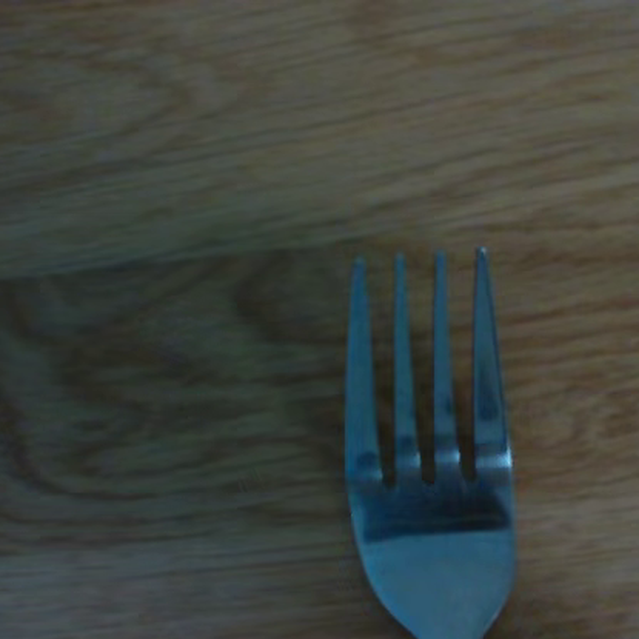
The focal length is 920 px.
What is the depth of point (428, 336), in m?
0.167
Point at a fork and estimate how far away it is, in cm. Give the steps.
Pixel: (430, 495)
Edges: (348, 503), (511, 491)
Size in the image = sqrt((511 - 348)^2 + (503 - 491)^2) = 163 px
Actual size: about 2.7 cm
Depth = focal length * actual size / size in the image = 920 * 2.7 / 163 = 15.2 cm
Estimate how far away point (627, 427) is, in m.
0.162
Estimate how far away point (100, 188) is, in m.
0.176
